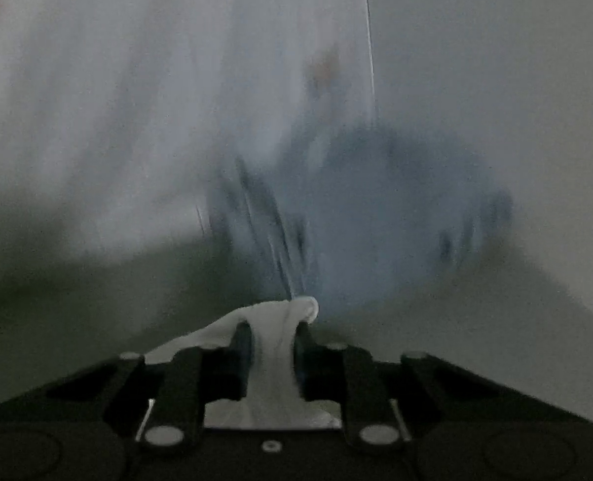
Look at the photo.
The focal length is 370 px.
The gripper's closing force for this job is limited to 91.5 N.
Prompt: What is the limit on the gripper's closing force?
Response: 91.5 N

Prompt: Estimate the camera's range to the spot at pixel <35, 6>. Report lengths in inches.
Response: 12.2 in

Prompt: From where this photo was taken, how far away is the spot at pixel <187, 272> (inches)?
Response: 18.7 in

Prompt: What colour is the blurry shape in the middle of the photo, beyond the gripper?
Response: The blurry shape is greyish blue.

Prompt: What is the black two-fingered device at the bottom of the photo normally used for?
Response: Gripping and holding objects

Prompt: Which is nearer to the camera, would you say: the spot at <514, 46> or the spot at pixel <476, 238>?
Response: the spot at <514, 46>

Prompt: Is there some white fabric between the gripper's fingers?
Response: Yes, there is

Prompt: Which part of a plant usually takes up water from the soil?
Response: The roots

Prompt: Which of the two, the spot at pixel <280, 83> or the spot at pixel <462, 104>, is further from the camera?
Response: the spot at pixel <280, 83>

